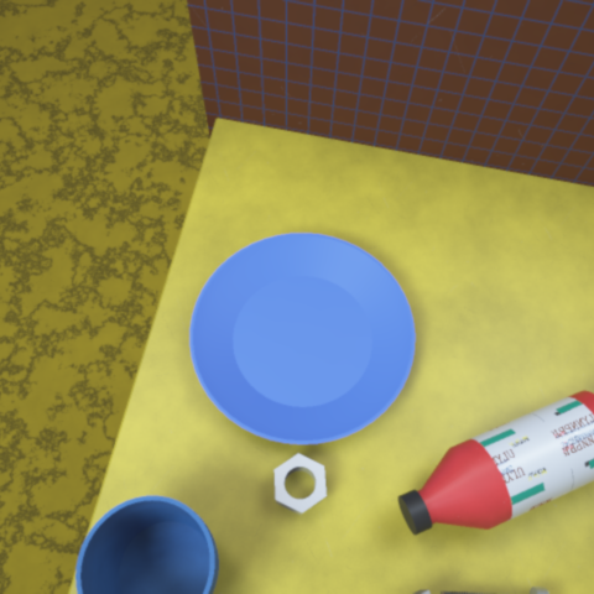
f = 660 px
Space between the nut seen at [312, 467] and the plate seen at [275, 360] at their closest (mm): 7
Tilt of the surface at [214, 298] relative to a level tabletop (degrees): 30
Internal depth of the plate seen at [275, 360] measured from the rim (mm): 18
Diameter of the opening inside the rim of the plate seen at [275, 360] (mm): 183
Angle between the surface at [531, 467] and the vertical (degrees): 80
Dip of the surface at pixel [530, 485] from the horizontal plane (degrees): 31
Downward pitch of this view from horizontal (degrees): 66
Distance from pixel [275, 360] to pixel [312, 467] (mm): 99
